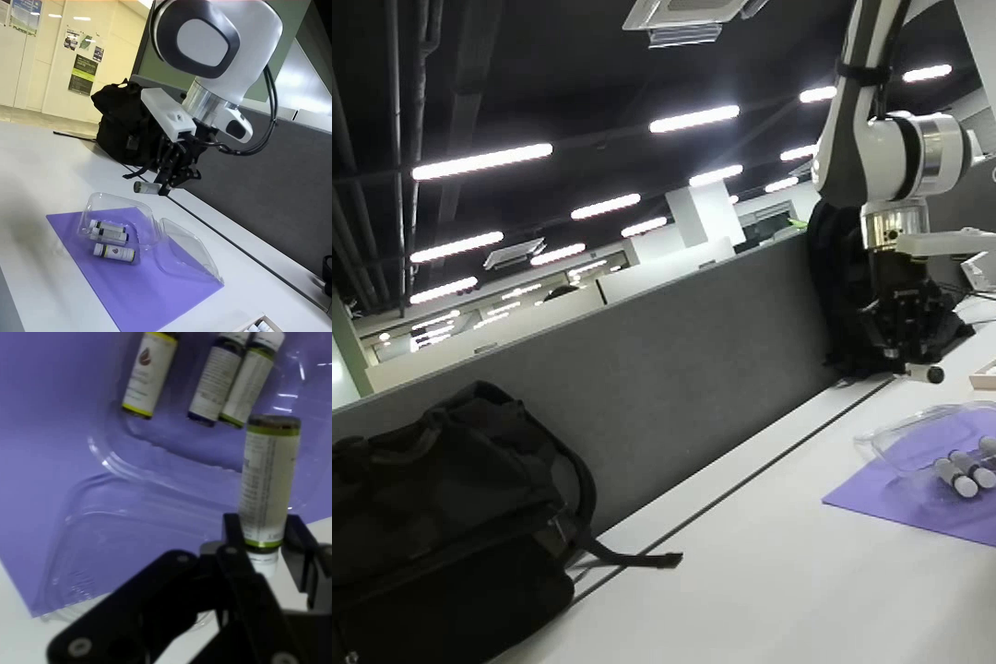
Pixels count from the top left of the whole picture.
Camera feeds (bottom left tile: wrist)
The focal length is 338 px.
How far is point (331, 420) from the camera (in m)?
0.327
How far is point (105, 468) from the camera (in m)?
0.278
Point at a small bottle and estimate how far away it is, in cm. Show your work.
Location: (269, 480)
Edge pixels: (240, 493), (289, 497)
Size in the image = sqrt((289 - 240)^2 + (497 - 493)^2) = 49 px
Actual size: about 2.3 cm
Distance from the camera = focal length * actual size / size in the image = 338 * 2.3 / 49 = 15.9 cm
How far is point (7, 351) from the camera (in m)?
0.230
